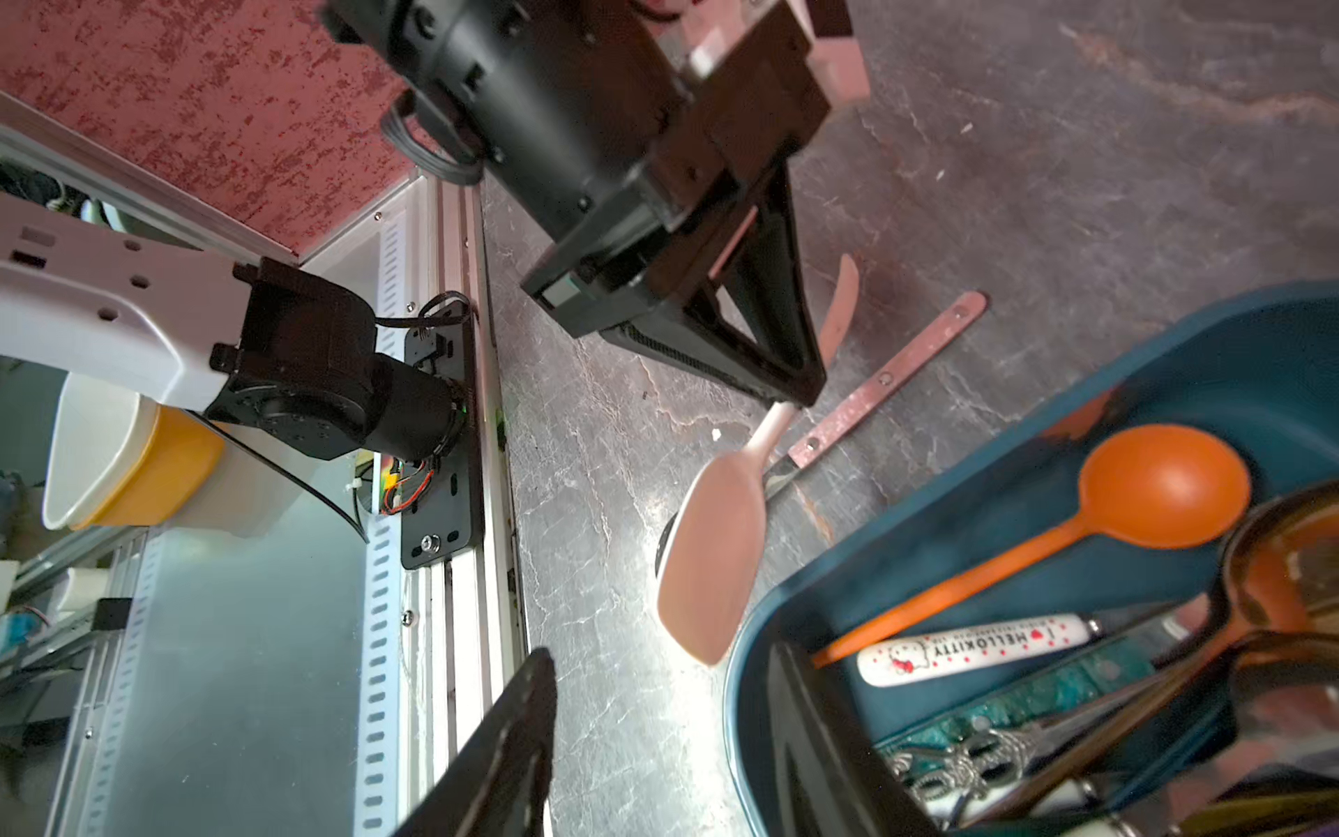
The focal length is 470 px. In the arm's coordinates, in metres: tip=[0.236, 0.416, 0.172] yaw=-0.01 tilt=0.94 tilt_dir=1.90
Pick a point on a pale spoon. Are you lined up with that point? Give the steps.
Pale spoon: at (713, 552)
Where the gripper would land, going straight down: (795, 648)
Error right in the picture ≈ -0.005 m
Error up in the picture ≈ 0.029 m
Picture right, in the arm's axes = (cos(yaw), sin(yaw)) = (cos(-0.01), sin(-0.01)) = (1.000, -0.010)
Picture up, in the arm's axes = (-sin(yaw), cos(yaw)) = (0.010, 1.000)
Move = error right · picture right + error up · picture up = -0.005 · (1.000, -0.010) + 0.029 · (0.010, 1.000) = (-0.005, 0.029) m
Target = tip + move = (0.236, 0.416) + (-0.005, 0.029) = (0.231, 0.445) m
Distance to move = √((-0.005)² + 0.029²) = 0.029 m
Lined up (within 0.02 m)? 0.029 ≥ 0.02, so no
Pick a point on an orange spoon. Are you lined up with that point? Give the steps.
Orange spoon: at (1159, 493)
Where the gripper would land, going straight down: (795, 648)
Error right in the picture ≈ 0.138 m
Error up in the picture ≈ 0.051 m
Picture right, in the arm's axes = (cos(yaw), sin(yaw)) = (cos(-0.01), sin(-0.01)) = (1.000, -0.010)
Picture up, in the arm's axes = (-sin(yaw), cos(yaw)) = (0.010, 1.000)
Move = error right · picture right + error up · picture up = 0.138 · (1.000, -0.010) + 0.051 · (0.010, 1.000) = (0.139, 0.050) m
Target = tip + move = (0.236, 0.416) + (0.139, 0.050) = (0.375, 0.466) m
Distance to move = √(0.139² + 0.050²) = 0.148 m
Lined up (within 0.02 m)? 0.148 ≥ 0.02, so no
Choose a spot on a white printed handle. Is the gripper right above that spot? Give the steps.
White printed handle: at (971, 650)
Where the gripper would land, going straight down: (795, 648)
Error right in the picture ≈ 0.070 m
Error up in the picture ≈ 0.002 m
Picture right, in the arm's axes = (cos(yaw), sin(yaw)) = (cos(-0.01), sin(-0.01)) = (1.000, -0.010)
Picture up, in the arm's axes = (-sin(yaw), cos(yaw)) = (0.010, 1.000)
Move = error right · picture right + error up · picture up = 0.070 · (1.000, -0.010) + 0.002 · (0.010, 1.000) = (0.070, 0.001) m
Target = tip + move = (0.236, 0.416) + (0.070, 0.001) = (0.306, 0.417) m
Distance to move = √(0.070² + 0.001²) = 0.070 m
Lined up (within 0.02 m)? 0.070 ≥ 0.02, so no
